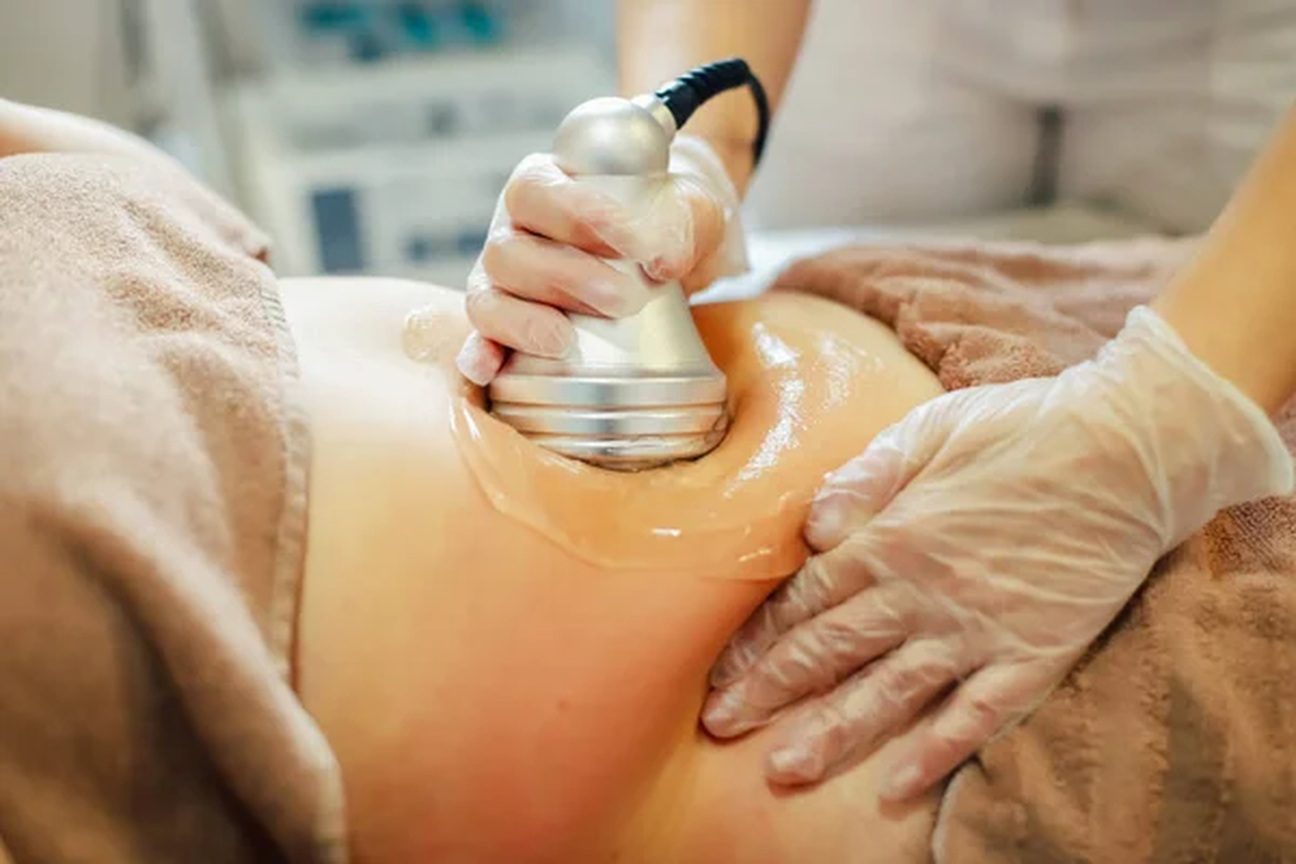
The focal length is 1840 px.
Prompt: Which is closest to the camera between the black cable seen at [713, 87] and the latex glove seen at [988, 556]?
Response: the latex glove

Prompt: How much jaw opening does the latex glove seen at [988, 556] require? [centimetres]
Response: roughly 10.4 cm

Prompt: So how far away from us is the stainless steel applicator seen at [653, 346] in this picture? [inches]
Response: roughly 26.1 in

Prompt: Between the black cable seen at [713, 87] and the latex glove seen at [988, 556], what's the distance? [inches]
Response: roughly 9.1 in

